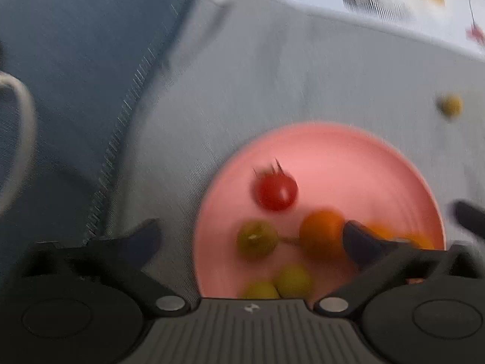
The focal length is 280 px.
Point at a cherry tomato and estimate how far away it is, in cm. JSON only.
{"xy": [274, 189], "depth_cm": 20.5}
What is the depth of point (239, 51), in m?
0.288
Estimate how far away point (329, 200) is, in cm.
21.7
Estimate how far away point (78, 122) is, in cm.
15.7
